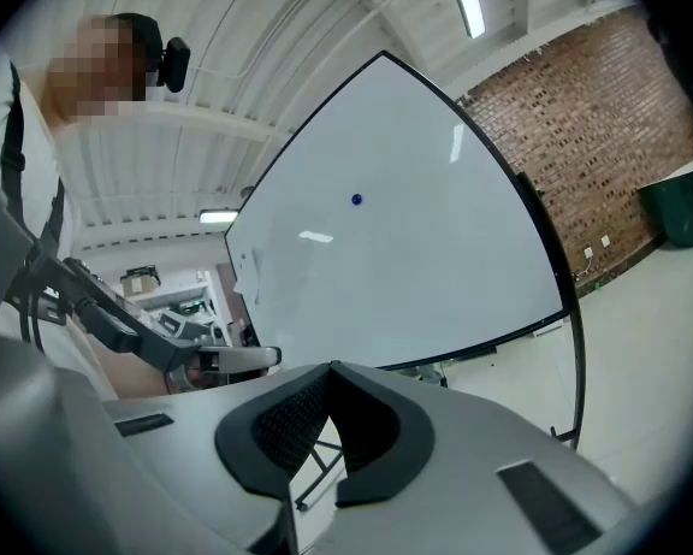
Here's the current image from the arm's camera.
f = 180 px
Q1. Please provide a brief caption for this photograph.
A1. Gripper facing a whiteboard indoors

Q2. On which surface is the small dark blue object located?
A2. The small dark blue object is on the whiteboard.

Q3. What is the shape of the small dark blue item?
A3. Round

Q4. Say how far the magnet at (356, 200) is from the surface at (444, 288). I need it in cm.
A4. 34.7

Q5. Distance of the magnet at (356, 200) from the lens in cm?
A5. 51.2

